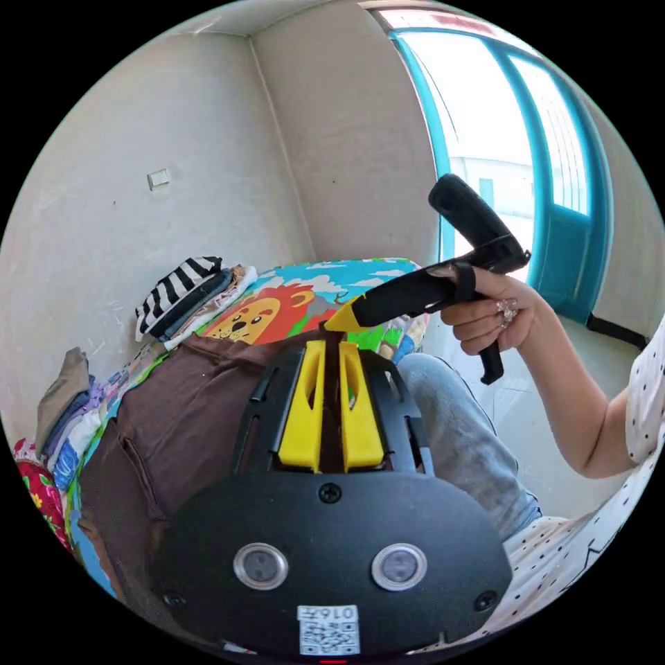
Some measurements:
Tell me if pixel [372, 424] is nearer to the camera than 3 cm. No
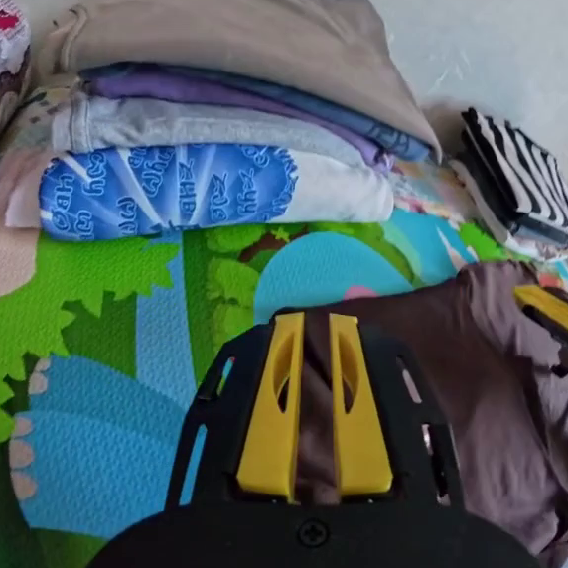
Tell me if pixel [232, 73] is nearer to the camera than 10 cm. No
